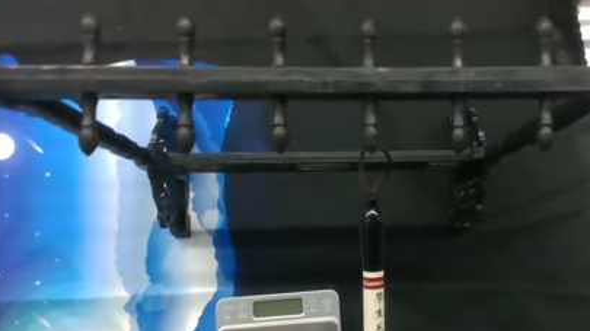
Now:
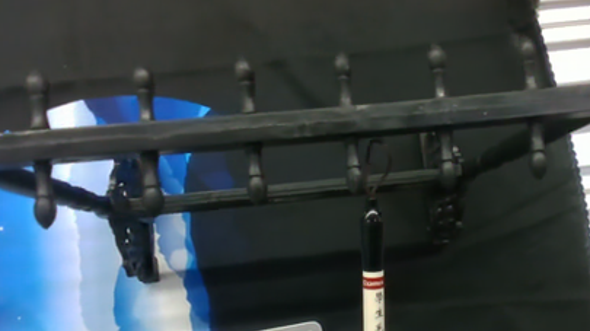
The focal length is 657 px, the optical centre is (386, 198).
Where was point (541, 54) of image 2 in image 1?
[576, 48]
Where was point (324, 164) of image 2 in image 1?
[355, 140]
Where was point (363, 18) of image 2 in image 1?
[406, 1]
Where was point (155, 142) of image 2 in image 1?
[191, 85]
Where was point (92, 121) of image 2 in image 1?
hidden
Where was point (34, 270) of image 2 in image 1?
[75, 216]
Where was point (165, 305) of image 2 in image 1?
[194, 261]
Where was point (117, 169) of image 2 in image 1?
[159, 126]
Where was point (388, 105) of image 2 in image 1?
[407, 70]
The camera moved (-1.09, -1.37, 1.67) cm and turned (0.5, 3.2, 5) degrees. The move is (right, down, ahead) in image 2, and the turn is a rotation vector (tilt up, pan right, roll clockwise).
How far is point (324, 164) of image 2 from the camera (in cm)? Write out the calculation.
Same point in image 1: (355, 140)
Lens distortion: small
Without the rotation = (355, 140) rotated by (-0.5, -3.2, -5) degrees = (313, 150)
Parallax in y = 150 - 164 = -14 px
Pixels from centre = 150 - 198 = -48 px
Depth = (focal length · move down - pixels from centre · move ahead) / parallax = (657 · (-1.37) - (-48) · 1.67) / (-14) = (-900.09 - (-80.16)) / (-14) = -819.93 / (-14) = 58.6 cm
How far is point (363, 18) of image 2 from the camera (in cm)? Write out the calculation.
Same point in image 1: (406, 1)
Lens distortion: small
Without the rotation = (406, 1) rotated by (-0.5, -3.2, -5) degrees = (352, 8)
Parallax in x = 352 - 363 = -11 px
Pixels from centre = 352 - 386 = -34 px
Depth = (focal length · move right - pixels from centre · move ahead) / parallax = (657 · (-1.09) - (-34) · 1.67) / (-11) = (-716.13 - (-56.78)) / (-11) = -659.35 / (-11) = 59.9 cm
